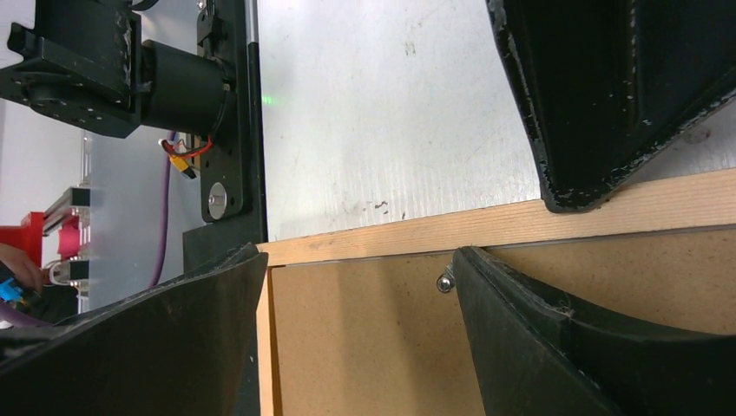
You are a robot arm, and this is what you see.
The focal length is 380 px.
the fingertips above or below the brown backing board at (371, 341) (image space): Above.
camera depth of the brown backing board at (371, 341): 0.195 metres.
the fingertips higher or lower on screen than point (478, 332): Higher.
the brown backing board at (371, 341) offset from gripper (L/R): Right: 0.006 metres.
